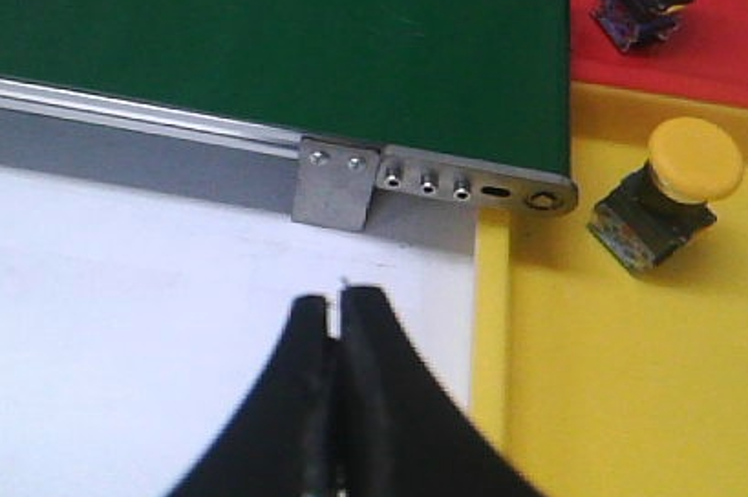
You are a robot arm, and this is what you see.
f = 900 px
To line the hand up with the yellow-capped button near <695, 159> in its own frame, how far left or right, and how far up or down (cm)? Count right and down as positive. +14.1, +7.2
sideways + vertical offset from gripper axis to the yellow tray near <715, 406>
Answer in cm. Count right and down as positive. +15.7, +17.7
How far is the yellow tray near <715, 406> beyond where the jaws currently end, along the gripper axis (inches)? 8.6
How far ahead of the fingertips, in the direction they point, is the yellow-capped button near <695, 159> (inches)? 9.2
